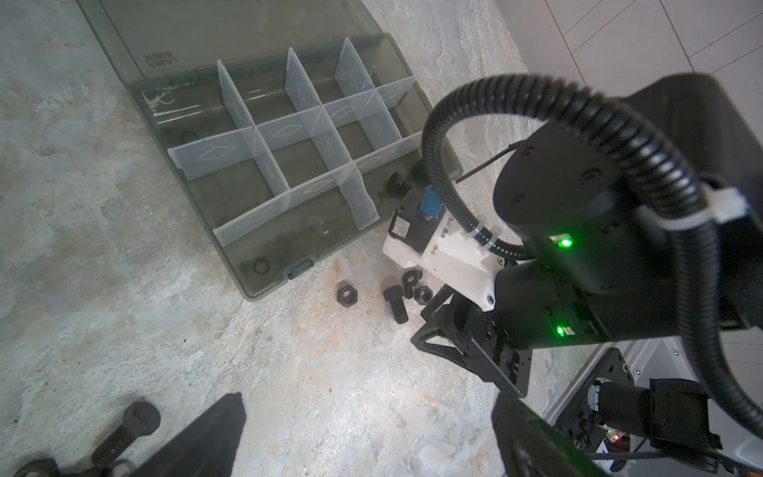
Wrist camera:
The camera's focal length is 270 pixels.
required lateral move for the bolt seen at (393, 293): right
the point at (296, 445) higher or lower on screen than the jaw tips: lower
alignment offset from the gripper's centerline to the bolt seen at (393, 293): 0.032 m right; 0.096 m down
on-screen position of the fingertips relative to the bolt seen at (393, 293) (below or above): below
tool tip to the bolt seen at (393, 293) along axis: 0.202 m
